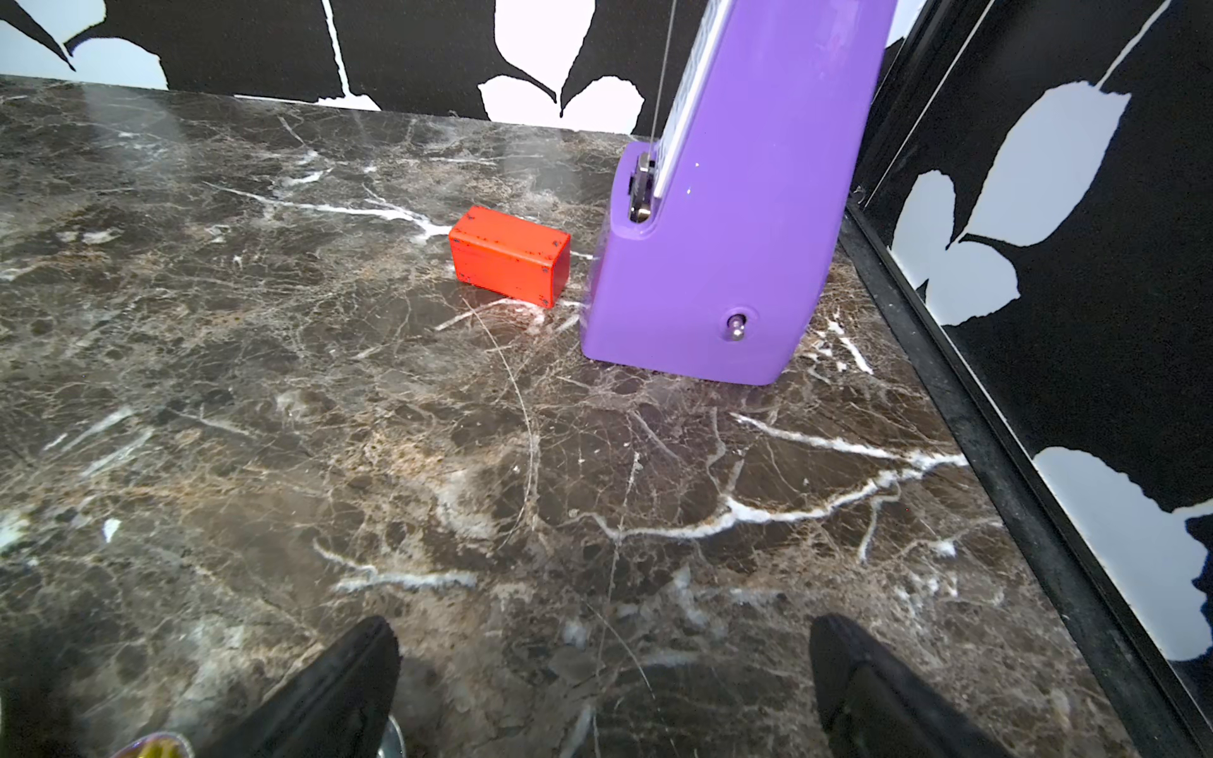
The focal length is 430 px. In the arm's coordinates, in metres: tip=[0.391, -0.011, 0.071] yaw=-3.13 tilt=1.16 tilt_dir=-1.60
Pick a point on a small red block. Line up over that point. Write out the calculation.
Small red block: pixel (512, 256)
Where the gripper would land: (583, 676)
Offset right in the image: about -0.045 m
Offset up in the image: about 0.167 m
Image right, in the arm's axes = (cos(yaw), sin(yaw)) = (cos(-3.13), sin(-3.13)) = (-1.000, -0.012)
Image up, in the arm's axes = (-sin(yaw), cos(yaw)) = (0.012, -1.000)
Move = offset right * image right + offset up * image up = -0.045 * (-1.000, -0.012) + 0.167 * (0.012, -1.000) = (0.047, -0.166) m
Target = tip + move = (0.391, -0.011) + (0.047, -0.166) = (0.438, -0.177) m
Length of the move = sqrt(0.047^2 + (-0.166)^2) = 0.173 m
Lined up already (within 0.02 m)? 0.173 >= 0.02, so no
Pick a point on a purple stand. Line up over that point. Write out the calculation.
Purple stand: pixel (730, 251)
Where the gripper would land: (583, 676)
Offset right in the image: about 0.050 m
Offset up in the image: about 0.129 m
Image right, in the arm's axes = (cos(yaw), sin(yaw)) = (cos(-3.13), sin(-3.13)) = (-1.000, -0.012)
Image up, in the arm's axes = (-sin(yaw), cos(yaw)) = (0.012, -1.000)
Move = offset right * image right + offset up * image up = 0.050 * (-1.000, -0.012) + 0.129 * (0.012, -1.000) = (-0.048, -0.130) m
Target = tip + move = (0.391, -0.011) + (-0.048, -0.130) = (0.343, -0.141) m
Length of the move = sqrt((-0.048)^2 + (-0.130)^2) = 0.139 m
Lined up already (within 0.02 m)? 0.139 >= 0.02, so no
